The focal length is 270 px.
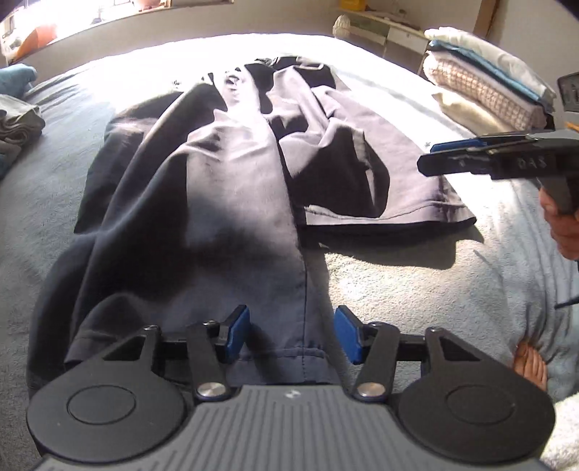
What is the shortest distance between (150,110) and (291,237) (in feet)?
0.911

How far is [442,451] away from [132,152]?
0.338 m

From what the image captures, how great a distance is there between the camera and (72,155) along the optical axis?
25.2 cm

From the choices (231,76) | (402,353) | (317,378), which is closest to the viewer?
(402,353)

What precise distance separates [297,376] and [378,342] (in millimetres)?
67

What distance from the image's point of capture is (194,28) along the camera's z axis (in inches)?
44.45

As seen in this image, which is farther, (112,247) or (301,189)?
(301,189)

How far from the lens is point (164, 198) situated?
19.4 cm

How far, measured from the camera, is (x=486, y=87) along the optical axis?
371mm

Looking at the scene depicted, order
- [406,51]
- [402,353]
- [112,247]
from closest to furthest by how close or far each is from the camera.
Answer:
1. [402,353]
2. [112,247]
3. [406,51]

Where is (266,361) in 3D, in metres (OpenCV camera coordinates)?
(-0.013, 0.062, 0.140)

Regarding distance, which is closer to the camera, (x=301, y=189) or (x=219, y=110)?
(x=301, y=189)

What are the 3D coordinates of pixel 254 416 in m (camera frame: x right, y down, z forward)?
(-0.008, 0.038, 0.052)

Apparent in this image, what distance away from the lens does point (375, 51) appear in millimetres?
1298

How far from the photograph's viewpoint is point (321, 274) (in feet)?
0.673

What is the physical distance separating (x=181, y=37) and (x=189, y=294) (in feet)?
5.558

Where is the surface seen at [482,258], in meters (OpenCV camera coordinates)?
(0.211, 0.012, 0.245)

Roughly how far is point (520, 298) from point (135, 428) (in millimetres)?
346

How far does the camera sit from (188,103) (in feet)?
0.933

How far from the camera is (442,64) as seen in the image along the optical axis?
0.433 m

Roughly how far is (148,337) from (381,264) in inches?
7.38

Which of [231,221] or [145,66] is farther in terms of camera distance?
[145,66]

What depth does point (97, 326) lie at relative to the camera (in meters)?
0.126
